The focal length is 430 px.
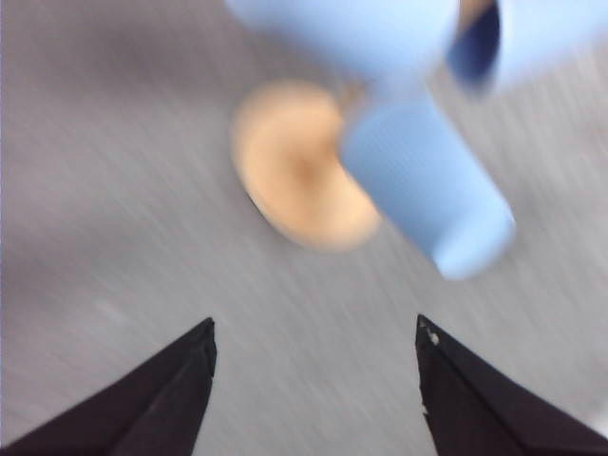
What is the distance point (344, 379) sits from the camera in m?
0.38

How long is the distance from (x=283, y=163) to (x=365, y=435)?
0.842 feet

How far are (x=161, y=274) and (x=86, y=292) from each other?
0.05m

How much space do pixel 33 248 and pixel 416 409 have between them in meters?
0.35

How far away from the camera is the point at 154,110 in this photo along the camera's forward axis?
40.0 cm

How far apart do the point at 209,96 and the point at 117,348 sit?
0.809 ft

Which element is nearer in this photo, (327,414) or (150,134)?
(327,414)

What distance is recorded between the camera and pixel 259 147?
417mm

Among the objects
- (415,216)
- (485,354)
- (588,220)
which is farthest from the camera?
(588,220)

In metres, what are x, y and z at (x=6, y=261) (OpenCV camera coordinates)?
(-0.226, 0.025, 0.316)

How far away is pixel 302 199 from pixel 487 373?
0.33m

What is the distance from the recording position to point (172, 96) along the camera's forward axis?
16.21 inches

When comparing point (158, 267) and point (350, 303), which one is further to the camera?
point (350, 303)

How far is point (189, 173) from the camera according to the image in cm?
39.3

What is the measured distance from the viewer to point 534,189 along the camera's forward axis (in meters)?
0.56

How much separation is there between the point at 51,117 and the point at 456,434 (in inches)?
15.44

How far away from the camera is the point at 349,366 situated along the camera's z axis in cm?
39.0

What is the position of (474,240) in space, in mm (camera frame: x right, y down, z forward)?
(99, 8, 270)

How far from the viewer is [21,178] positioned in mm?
339

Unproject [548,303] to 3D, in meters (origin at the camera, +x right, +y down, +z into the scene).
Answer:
(0.272, 0.089, 0.509)

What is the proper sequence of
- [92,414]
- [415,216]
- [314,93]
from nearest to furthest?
1. [92,414]
2. [415,216]
3. [314,93]

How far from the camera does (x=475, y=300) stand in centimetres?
47.0

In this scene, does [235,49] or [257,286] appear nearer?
[257,286]
